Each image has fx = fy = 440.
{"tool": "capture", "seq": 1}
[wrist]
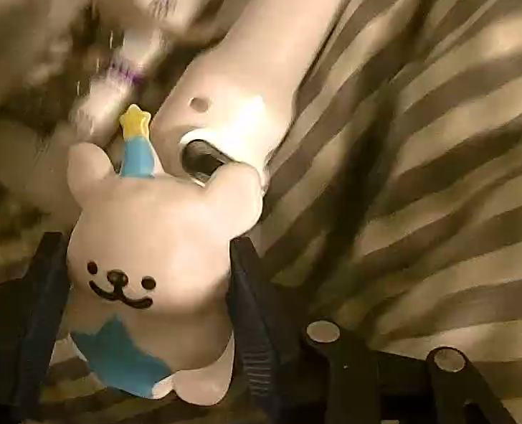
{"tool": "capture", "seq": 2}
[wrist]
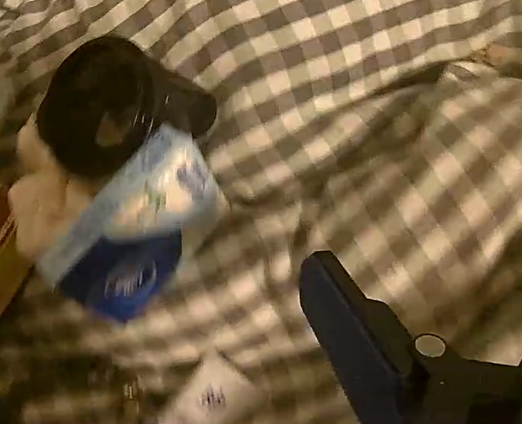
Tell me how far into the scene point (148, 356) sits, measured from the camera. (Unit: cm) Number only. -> 18.3
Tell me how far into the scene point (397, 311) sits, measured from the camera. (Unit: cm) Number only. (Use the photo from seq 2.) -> 16.8
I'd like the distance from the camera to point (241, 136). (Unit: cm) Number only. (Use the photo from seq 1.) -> 14.0
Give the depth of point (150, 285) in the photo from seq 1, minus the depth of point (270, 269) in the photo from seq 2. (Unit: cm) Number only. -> -8.8
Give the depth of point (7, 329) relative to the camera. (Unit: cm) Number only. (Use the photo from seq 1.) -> 7.1
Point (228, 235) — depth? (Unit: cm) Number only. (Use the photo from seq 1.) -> 10.8
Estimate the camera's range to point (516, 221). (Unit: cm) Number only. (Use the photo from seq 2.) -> 16.1
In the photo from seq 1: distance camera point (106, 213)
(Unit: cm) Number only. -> 9.9
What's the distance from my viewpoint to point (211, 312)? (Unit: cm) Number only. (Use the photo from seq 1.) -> 10.6
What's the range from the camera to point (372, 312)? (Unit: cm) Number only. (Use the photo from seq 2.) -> 9.0
